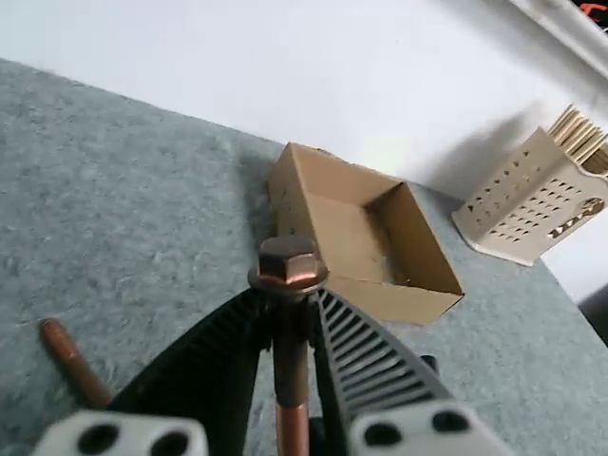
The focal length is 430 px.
the camera and the copper bolt @ (x=288, y=268) more than 0.05 m apart?

Yep

How far does the spot at pixel (x=297, y=99) lie from the point of view of this shot? (Unit: m)

0.455 m

Tell me the distance between the white perforated holder @ (x=536, y=196) and the spot at pixel (x=370, y=207). (Unit: m)

0.195 m

Does the white perforated holder @ (x=536, y=196) or the spot at pixel (x=427, y=200) sit farther from the camera?

The spot at pixel (x=427, y=200)

Is the spot at pixel (x=486, y=220) at a shallower depth than the spot at pixel (x=239, y=409)?

Nope

Range to the spot at pixel (x=601, y=24)? (Unit: m)

0.476 m

i need the depth for the spot at pixel (x=370, y=207)
(Unit: m)

0.493 m

